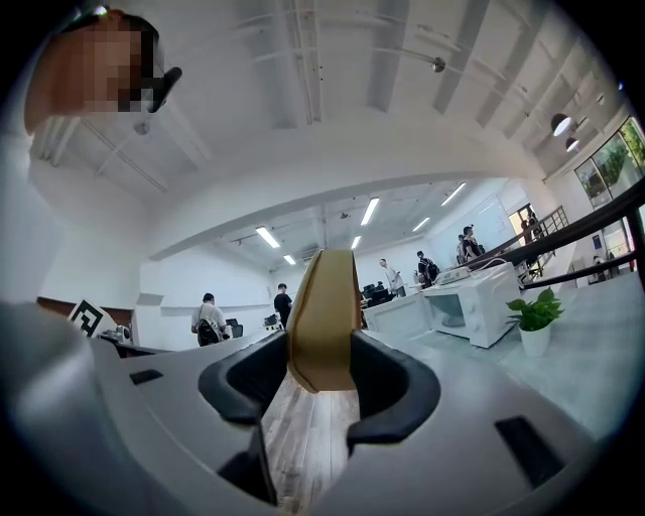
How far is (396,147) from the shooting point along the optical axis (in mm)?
1644

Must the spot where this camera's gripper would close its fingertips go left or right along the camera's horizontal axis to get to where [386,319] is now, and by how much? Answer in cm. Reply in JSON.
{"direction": "right", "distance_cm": 38.9}

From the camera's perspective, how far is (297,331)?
0.10 meters

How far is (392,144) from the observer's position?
165.9 cm

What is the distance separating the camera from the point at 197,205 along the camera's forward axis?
156.7 centimetres

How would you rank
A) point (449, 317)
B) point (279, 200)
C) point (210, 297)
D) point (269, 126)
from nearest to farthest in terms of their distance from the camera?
point (449, 317) < point (279, 200) < point (269, 126) < point (210, 297)

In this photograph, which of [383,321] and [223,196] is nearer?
[383,321]

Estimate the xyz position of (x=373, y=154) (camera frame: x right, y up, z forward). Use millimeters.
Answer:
(653, 1243, 1617)

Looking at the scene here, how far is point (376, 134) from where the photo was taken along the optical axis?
1.71 meters

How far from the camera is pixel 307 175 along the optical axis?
1.57 metres

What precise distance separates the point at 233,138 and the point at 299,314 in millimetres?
2693

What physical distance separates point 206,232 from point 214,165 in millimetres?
1042

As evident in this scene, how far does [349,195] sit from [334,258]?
5.564 feet

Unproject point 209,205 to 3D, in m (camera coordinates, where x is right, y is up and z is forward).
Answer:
(-1.340, 0.611, 1.551)

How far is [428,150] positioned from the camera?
1.63m

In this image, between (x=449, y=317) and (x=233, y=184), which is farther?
(x=233, y=184)

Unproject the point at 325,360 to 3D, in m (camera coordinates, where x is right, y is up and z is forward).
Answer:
(0.003, -0.068, 0.088)

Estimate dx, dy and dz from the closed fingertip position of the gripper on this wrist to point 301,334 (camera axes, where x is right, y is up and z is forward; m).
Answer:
(-0.005, 0.001, -0.012)

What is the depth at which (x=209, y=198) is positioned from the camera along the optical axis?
1.58m

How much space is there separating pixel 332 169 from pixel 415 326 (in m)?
1.66

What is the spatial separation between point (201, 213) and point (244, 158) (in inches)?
35.33

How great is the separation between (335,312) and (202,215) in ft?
6.81

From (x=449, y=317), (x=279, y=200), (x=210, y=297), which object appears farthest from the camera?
(x=210, y=297)

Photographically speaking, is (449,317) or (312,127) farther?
(312,127)

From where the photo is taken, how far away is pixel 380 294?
2.43m

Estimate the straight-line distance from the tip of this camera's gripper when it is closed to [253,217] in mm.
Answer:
1677

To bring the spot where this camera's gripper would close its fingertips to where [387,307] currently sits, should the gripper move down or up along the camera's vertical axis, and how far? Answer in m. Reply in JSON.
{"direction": "down", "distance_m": 0.249}
